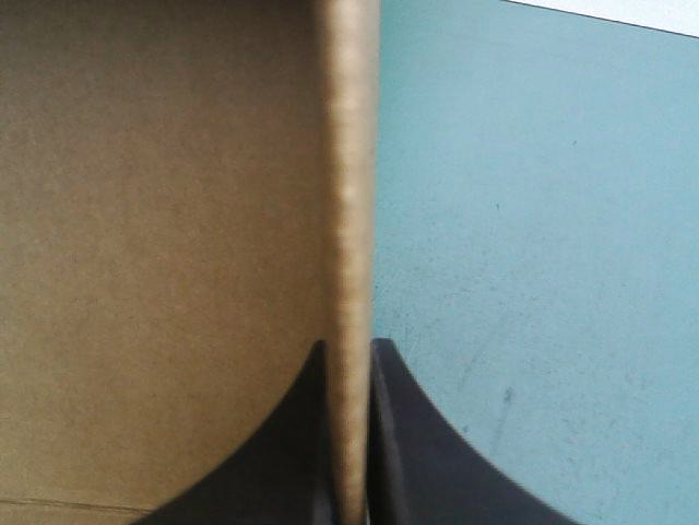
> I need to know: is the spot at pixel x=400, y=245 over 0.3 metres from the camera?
yes
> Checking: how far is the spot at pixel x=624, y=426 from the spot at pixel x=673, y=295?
0.104 metres
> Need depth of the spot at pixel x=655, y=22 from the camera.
0.498 metres
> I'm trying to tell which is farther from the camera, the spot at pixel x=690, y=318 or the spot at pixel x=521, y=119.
the spot at pixel x=521, y=119
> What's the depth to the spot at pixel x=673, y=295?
0.397 metres
